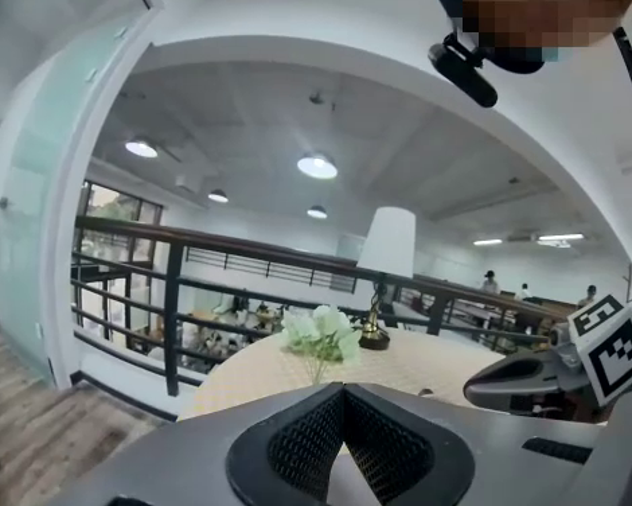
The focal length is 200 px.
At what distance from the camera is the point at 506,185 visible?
293.1 centimetres

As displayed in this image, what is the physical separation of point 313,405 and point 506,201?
17.243 feet

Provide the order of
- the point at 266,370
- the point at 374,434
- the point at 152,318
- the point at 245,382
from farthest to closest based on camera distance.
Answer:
the point at 152,318
the point at 266,370
the point at 245,382
the point at 374,434

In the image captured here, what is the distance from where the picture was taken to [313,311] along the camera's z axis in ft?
1.30

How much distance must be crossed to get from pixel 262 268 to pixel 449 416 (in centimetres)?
543.9

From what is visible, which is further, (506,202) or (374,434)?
(506,202)

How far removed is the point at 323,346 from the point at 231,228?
18.132 ft

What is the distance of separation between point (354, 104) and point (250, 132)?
6.359 feet

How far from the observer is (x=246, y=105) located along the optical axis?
281.6cm

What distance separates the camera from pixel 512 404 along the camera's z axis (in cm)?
10.6

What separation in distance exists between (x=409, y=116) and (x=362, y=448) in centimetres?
342.7

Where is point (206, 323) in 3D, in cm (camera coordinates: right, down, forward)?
(-51.4, 31.2, 85.8)

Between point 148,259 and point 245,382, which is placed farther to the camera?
point 148,259

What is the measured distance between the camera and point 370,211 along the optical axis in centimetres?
531.3

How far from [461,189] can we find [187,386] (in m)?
5.27

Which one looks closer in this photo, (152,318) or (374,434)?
(374,434)

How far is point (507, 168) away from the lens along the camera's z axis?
255.6 centimetres

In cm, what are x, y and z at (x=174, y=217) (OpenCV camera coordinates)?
(-368.3, -100.6, 486.3)

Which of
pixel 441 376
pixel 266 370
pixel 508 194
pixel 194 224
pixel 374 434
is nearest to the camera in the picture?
pixel 374 434

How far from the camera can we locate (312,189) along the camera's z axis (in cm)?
507.2

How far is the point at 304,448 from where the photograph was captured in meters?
0.06

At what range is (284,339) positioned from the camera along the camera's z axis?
0.38 metres

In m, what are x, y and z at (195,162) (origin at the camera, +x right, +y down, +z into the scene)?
(-2.353, -1.815, 3.667)
